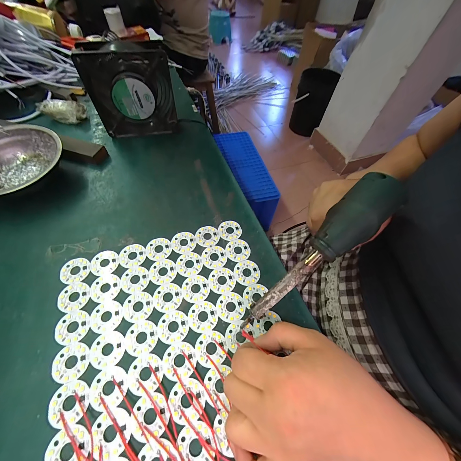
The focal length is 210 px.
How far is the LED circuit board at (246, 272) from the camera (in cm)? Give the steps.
Edges: (233, 272), (260, 272)
True span ≈ 3.2 cm
Span in the image = 260 − 233 = 27 px
Distance = focal length × true span / span in the image = 210 × 3.2 / 27 = 24.9 cm
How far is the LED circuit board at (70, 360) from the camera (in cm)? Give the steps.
Edges: (70, 344), (70, 381)
True span ≈ 3.4 cm
Span in the image = 381 − 344 = 37 px
Distance = focal length × true span / span in the image = 210 × 3.4 / 37 = 19.3 cm
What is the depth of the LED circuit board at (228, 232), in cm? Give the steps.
Edges: (218, 230), (242, 230)
True span ≈ 3.2 cm
Span in the image = 242 − 218 = 24 px
Distance = focal length × true span / span in the image = 210 × 3.2 / 24 = 28.0 cm
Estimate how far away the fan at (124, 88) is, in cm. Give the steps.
Edges: (72, 61), (168, 61)
True span ≈ 15.4 cm
Span in the image = 168 − 72 = 96 px
Distance = focal length × true span / span in the image = 210 × 15.4 / 96 = 33.7 cm
